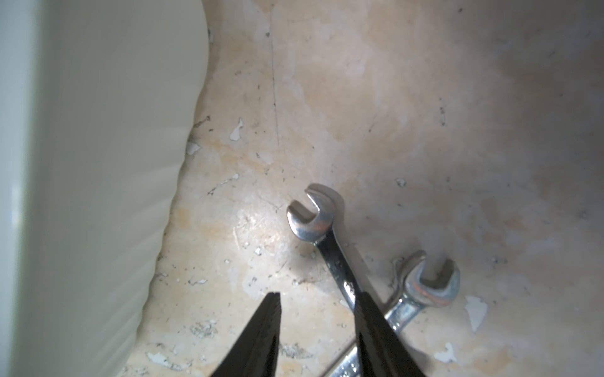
Input: Of the spot at pixel x=538, y=352 and the spot at pixel x=312, y=30, which one is farther from the camera? Reply in plain English.
Output: The spot at pixel x=538, y=352, by depth.
Input: How far is the spot at pixel x=538, y=352 to the spot at pixel x=312, y=30? Reply in plain English.
Output: Looks like 184 millimetres.
Input: Measure how far the spot at pixel x=545, y=36 and the spot at pixel x=535, y=222 are from each other. Reply in plain English.
Output: It's about 71 millimetres.
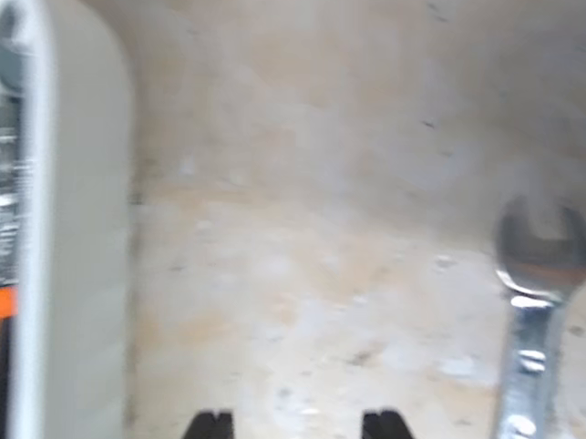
Input: How far is the spot at pixel x=245, y=306 to the spot at pixel x=529, y=169? Reply in plain English.
Output: Looks like 92 millimetres.
Input: Measure how far the spot at pixel x=302, y=424 and the spot at pixel x=404, y=378 are from each other. Reply in plain English.
Output: It's about 33 millimetres.
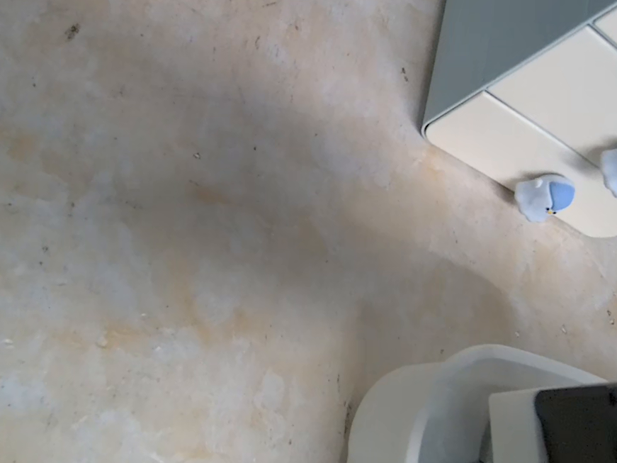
Input: How far is the spot at pixel x=269, y=65 to the spot at pixel x=146, y=263? Reply in plain English.
Output: Looks like 115 millimetres.
Input: Measure how far the spot at pixel x=206, y=164 and the spot at pixel x=71, y=345 are from each other. Reply in plain English.
Output: It's about 95 millimetres.
